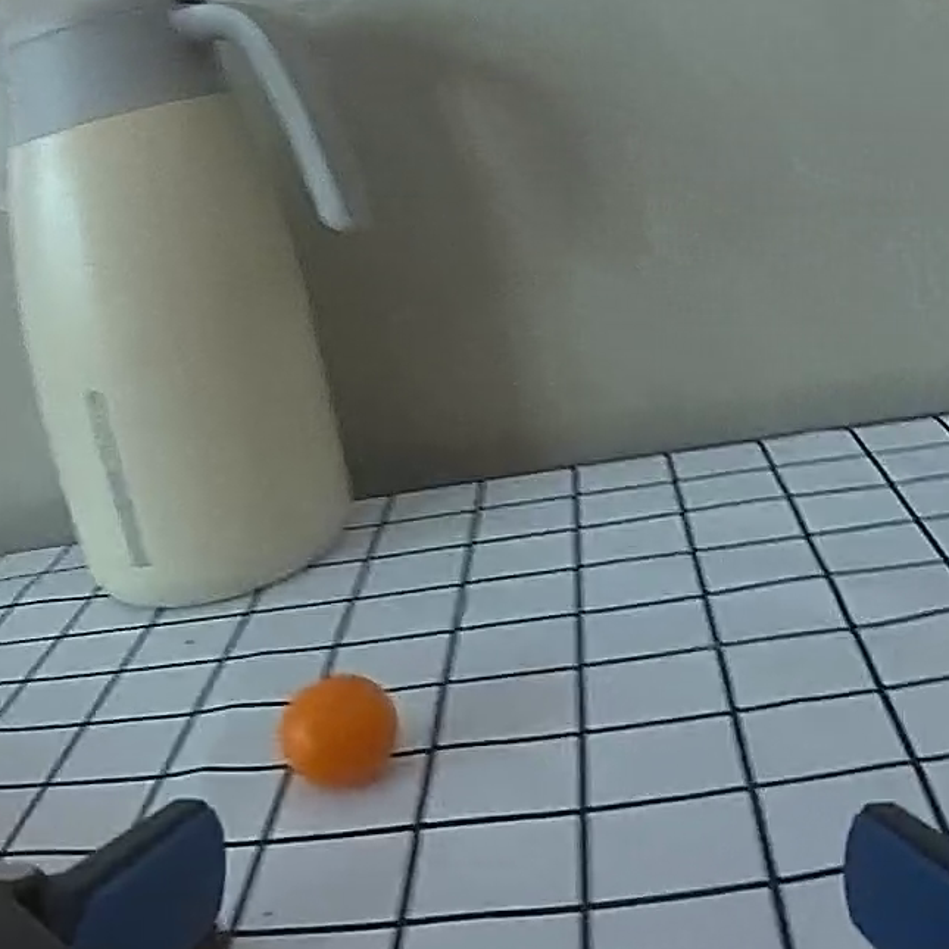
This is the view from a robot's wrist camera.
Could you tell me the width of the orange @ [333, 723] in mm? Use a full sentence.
Measured across, the orange @ [333, 723] comes to 36 mm.
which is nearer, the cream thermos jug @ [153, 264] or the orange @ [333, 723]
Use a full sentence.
Comparing the cream thermos jug @ [153, 264] and the orange @ [333, 723], the smaller distance from the camera belongs to the orange.
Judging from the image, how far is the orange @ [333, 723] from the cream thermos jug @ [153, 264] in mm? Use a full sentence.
In the real scene, the orange @ [333, 723] and the cream thermos jug @ [153, 264] are separated by 221 mm, point to point.
